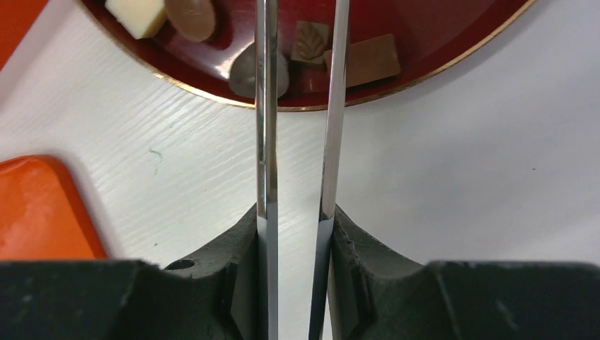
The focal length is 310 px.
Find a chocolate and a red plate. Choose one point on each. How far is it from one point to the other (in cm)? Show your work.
Chocolate: at (371, 60), depth: about 16.1 cm
Red plate: at (440, 30), depth: about 16.6 cm
Gap across the image: about 4.3 cm
Depth gap = 16.6 - 16.1 = 0.5 cm
Straight-line distance = sqrt(gap across the image^2 + depth gap^2) = sqrt(4.3^2 + 0.5^2) = 4.3 cm
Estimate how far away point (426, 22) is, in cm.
16.7
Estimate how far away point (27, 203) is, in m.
0.228
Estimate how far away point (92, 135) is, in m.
0.213
